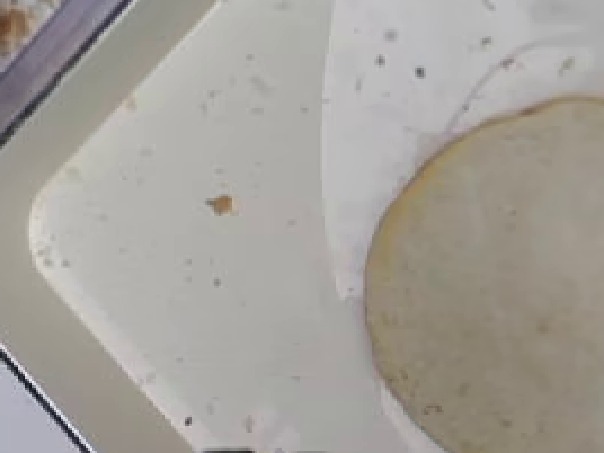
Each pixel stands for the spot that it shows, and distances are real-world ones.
Determine the distance from the point at <361, 406> to the point at <580, 201>.
0.079 meters
From the camera's point of view, is the point at <580, 201> or the point at <361, 406> farther away?
the point at <361, 406>
Can you tell how far the point at <305, 391> is from the camera?
0.286 meters
The point at <118, 321> vs the point at <476, 129>, which is nearer the lens?
the point at <476, 129>
Is the point at <460, 291> less than 0.1 meters out from the lens? Write 1 for yes and 0 for no.
0
Find the distance between the point at <548, 402> and the camera.
0.255 meters
